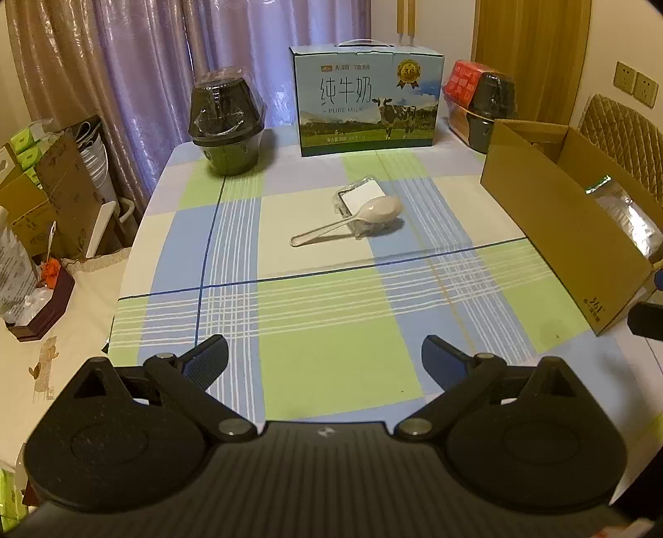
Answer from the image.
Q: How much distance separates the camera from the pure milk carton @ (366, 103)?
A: 496 millimeters.
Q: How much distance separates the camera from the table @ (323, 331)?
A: 318 millimeters.
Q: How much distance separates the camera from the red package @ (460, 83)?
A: 526 millimeters.
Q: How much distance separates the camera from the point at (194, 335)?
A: 315 millimeters.
